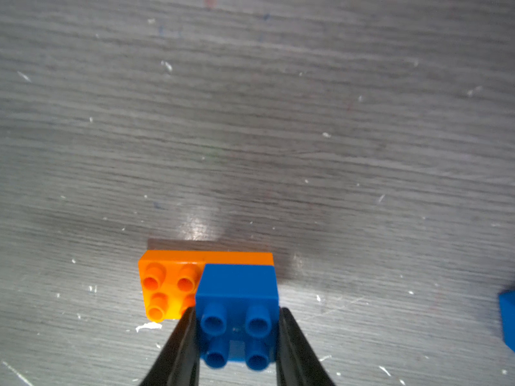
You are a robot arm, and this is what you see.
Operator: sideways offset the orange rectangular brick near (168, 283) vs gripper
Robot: Close to 3.6 cm to the left.
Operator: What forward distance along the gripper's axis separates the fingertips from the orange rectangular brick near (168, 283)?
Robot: 0.8 cm more.
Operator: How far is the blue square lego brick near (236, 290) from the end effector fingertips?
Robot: Close to 2.2 cm.
